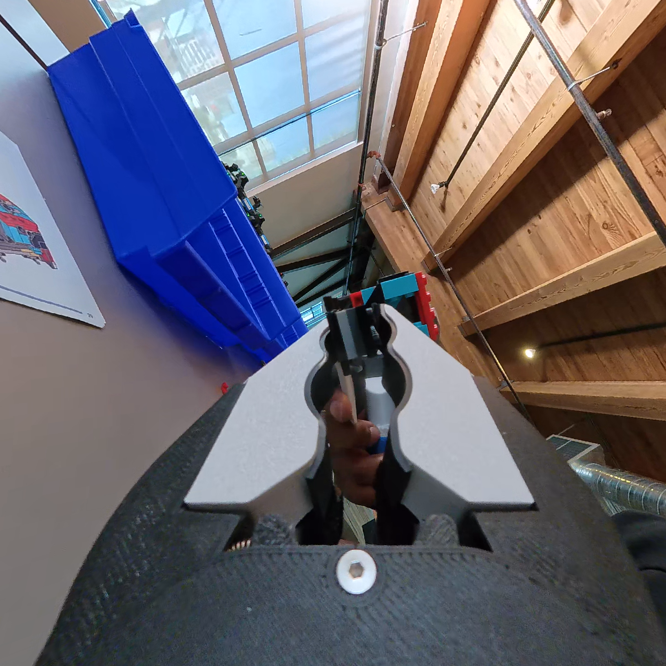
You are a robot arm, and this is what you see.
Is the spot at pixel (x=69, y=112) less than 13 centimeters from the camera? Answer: Nope.
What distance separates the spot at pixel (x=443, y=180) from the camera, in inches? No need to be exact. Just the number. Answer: 170
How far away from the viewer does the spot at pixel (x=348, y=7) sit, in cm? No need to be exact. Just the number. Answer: 298
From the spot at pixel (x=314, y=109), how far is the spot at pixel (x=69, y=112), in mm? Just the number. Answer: 4141
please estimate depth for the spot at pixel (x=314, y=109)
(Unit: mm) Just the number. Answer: 3808
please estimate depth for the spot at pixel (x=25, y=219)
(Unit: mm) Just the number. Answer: 185
